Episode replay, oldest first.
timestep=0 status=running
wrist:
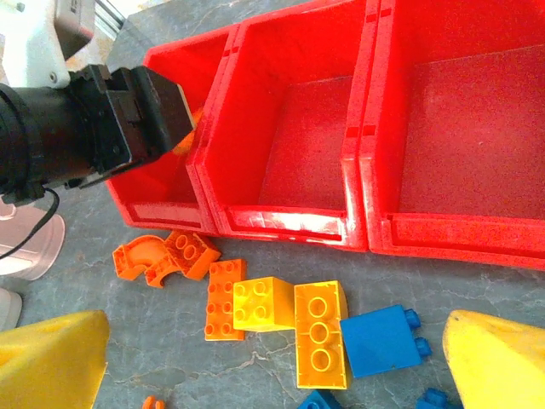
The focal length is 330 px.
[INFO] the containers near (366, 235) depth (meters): 0.209
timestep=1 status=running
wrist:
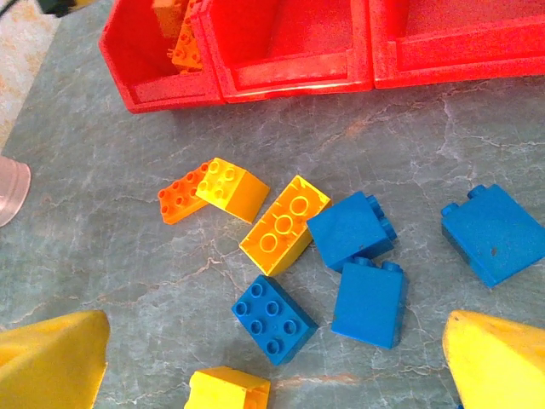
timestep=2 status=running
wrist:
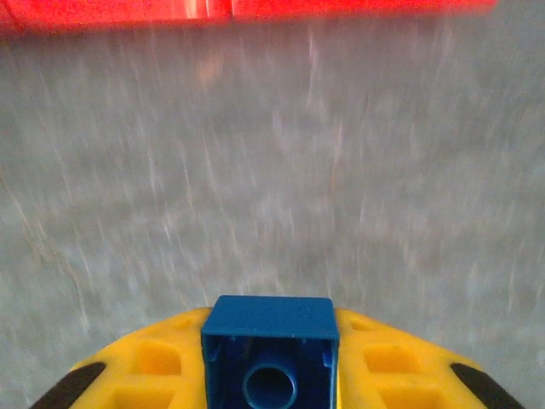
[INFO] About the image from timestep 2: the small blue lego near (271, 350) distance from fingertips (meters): 0.022
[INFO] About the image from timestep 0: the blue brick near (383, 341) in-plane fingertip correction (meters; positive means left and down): (-0.060, 0.080)
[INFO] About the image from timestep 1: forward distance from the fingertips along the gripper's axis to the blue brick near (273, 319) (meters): 0.086
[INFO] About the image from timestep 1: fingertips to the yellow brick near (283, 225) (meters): 0.136
